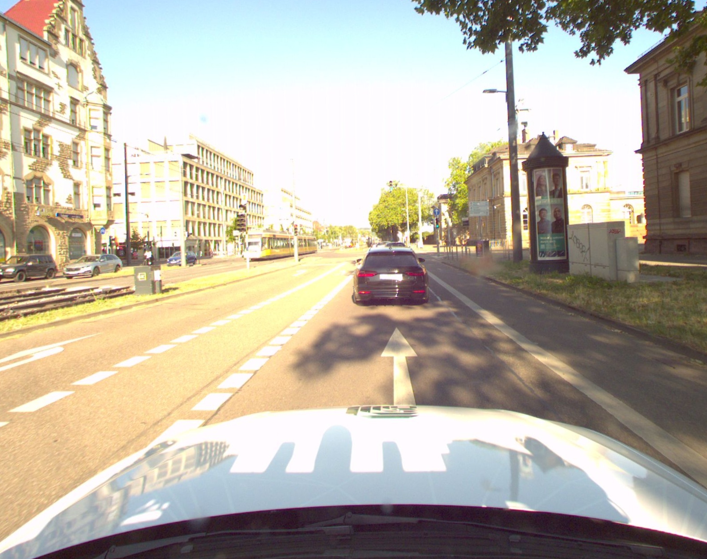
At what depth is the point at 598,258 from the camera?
1198cm

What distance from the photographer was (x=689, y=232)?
60.8 feet

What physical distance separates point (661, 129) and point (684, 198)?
145 inches

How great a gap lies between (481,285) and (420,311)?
17.4 ft

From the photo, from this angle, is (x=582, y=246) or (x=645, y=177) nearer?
(x=582, y=246)

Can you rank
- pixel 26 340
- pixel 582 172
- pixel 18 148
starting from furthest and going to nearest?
pixel 582 172 > pixel 18 148 > pixel 26 340

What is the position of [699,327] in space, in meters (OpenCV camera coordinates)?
(4.95, 0.68, 6.00)

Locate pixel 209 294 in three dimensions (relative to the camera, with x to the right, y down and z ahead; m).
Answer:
(-4.34, 0.43, 13.51)

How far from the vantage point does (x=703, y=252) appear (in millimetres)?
17759

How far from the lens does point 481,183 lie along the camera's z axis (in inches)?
2260

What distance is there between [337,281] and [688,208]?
16476 millimetres

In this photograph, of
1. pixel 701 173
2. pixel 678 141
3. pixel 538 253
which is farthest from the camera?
pixel 678 141

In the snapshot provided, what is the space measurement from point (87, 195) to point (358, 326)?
4083cm

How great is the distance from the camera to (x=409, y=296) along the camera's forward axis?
9.83m

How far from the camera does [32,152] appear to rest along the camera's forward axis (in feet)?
111

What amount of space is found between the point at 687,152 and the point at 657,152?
2.11 m

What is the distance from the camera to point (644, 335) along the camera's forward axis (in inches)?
253

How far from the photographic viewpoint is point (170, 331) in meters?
8.02

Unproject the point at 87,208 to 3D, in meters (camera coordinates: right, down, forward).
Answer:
(-23.83, -6.43, 39.87)

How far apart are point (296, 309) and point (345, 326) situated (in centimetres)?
248

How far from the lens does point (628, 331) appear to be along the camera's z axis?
269 inches

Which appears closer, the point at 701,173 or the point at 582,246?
the point at 582,246
